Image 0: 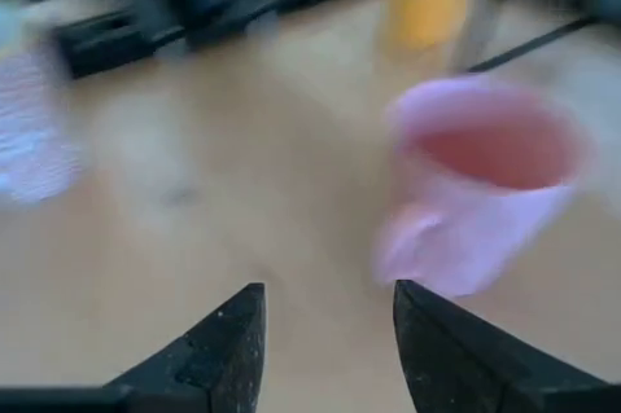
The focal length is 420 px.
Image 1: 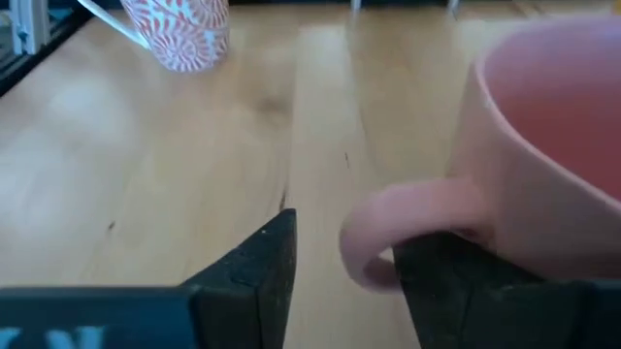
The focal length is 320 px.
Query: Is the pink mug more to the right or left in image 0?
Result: Right.
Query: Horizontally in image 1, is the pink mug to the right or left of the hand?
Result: Right.
